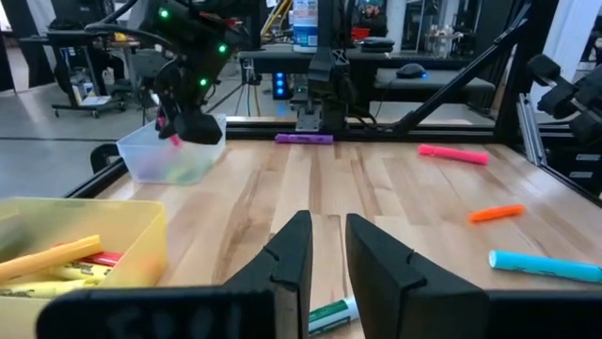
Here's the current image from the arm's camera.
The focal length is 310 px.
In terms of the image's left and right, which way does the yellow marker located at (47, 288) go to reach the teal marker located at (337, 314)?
right
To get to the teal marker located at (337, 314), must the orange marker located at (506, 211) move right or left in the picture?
left
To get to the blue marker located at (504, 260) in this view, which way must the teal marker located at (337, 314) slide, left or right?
right
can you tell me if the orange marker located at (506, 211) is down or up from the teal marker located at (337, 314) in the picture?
up
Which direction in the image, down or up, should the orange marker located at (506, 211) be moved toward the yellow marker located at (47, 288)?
down
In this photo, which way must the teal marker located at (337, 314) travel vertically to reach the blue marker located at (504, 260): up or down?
up
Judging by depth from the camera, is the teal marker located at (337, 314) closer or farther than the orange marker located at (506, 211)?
closer
